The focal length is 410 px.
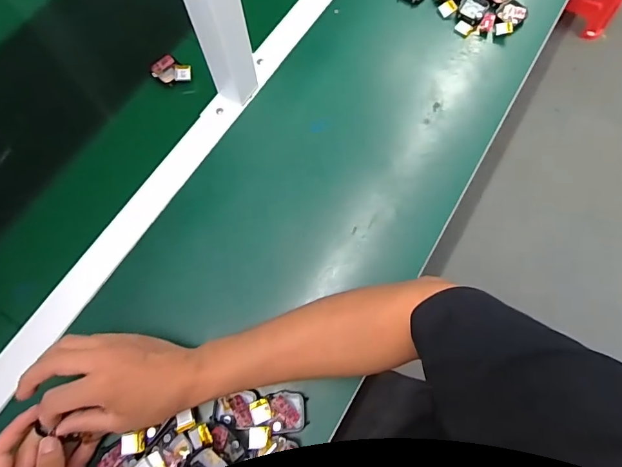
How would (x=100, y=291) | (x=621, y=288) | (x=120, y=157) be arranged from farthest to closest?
(x=621, y=288) → (x=120, y=157) → (x=100, y=291)

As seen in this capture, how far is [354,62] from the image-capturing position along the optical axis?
58.7 cm

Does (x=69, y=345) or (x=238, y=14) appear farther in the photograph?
(x=238, y=14)

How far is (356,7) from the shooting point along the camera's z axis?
0.593 meters

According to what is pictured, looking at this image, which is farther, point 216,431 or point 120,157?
point 120,157

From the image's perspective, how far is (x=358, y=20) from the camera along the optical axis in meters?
0.589

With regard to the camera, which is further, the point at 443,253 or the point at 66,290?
the point at 443,253

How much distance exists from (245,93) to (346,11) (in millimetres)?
205

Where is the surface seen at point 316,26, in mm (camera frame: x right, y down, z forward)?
(9, -292, 582)

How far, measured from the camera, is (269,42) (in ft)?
1.890

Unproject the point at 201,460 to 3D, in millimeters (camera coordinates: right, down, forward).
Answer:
(-103, 216, 401)

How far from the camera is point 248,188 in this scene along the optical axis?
0.562 meters

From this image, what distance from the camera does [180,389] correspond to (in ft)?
1.234

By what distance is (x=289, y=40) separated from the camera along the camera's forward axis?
58.0 cm

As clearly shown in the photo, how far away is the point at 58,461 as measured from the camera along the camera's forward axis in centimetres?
37.5

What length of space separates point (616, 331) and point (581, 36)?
101.7cm

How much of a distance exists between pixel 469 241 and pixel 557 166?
31.9cm

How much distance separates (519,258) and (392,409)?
80.0cm

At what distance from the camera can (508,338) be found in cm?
30.2

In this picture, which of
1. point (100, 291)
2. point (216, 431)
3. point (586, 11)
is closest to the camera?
point (216, 431)

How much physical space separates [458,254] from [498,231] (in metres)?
0.134

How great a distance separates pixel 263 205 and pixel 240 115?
0.400 feet

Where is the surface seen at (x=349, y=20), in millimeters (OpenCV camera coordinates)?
(57, -305, 589)
